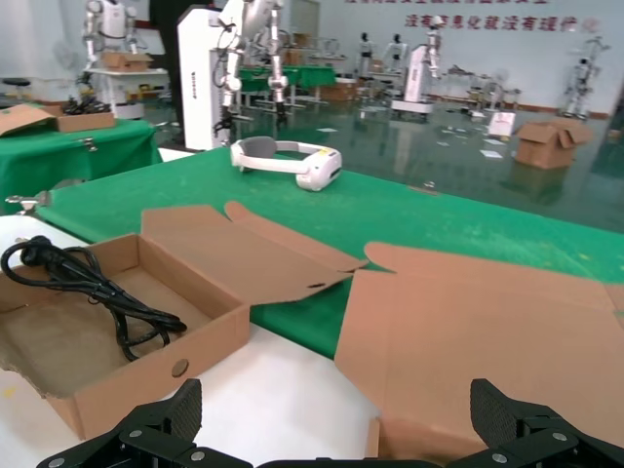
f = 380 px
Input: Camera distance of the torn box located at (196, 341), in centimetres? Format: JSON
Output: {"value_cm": 36.3}
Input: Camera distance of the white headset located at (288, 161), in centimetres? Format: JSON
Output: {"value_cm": 77.5}
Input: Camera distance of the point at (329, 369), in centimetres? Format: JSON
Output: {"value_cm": 40.1}
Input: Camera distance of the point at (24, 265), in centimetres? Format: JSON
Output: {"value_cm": 42.9}
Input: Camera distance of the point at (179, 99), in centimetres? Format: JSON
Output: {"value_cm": 241.2}
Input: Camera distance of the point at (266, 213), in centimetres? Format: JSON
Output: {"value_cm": 70.8}
